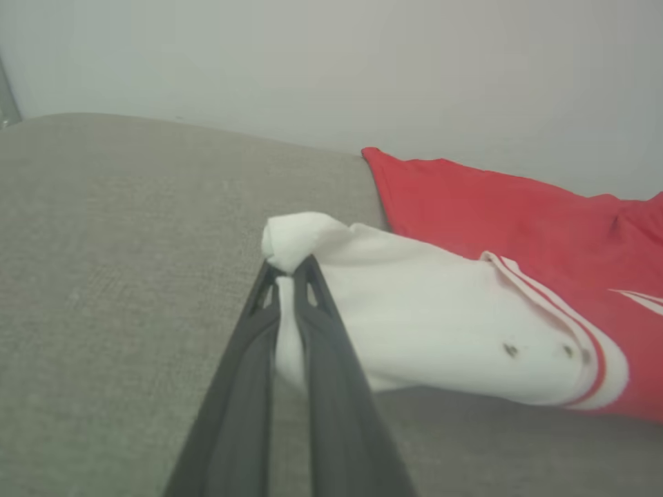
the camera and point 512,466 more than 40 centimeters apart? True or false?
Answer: False.
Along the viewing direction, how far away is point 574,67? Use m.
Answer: Approx. 0.470 meters.
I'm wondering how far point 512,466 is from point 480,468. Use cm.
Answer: Approx. 1.6 centimeters.
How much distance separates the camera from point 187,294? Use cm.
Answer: Approx. 18.4 centimeters.
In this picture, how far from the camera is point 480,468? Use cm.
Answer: Approx. 15.2 centimeters.
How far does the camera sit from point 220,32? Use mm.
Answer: Approx. 445 millimeters.
